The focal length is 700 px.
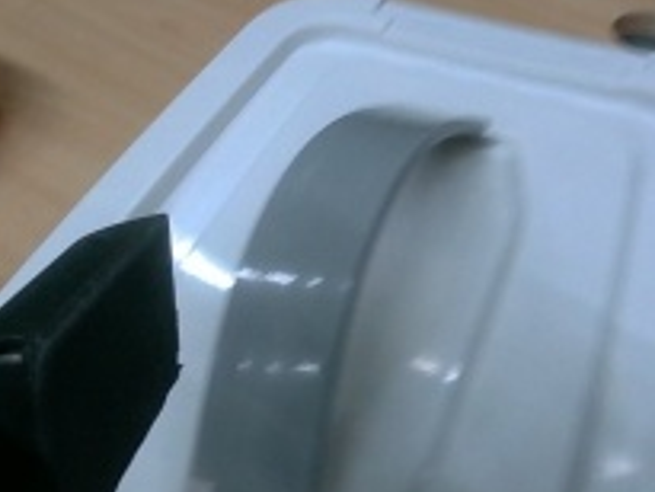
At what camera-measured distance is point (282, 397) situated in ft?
0.387

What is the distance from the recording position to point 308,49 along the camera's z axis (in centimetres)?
22.9

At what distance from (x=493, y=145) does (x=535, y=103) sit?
0.028 m

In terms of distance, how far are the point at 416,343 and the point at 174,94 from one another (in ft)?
1.027

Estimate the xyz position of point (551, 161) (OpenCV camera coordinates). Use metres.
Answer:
(0.061, -0.023, 0.186)

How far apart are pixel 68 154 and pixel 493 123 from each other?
0.273m

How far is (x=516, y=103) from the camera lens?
0.203 metres

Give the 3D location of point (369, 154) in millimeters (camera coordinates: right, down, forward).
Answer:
(8, -18, 137)

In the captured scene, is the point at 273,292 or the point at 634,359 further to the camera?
the point at 634,359

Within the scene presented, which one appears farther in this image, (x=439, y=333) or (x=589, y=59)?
(x=589, y=59)

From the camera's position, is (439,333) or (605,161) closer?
(439,333)

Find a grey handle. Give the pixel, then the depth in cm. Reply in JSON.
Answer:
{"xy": [330, 308], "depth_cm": 11.8}

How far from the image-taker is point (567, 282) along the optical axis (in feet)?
0.533

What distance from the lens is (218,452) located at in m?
0.122

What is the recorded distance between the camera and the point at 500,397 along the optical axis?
0.147m

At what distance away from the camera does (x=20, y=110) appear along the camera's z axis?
418 mm

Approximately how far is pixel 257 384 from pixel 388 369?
3.5 centimetres

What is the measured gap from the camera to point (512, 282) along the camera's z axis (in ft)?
0.535
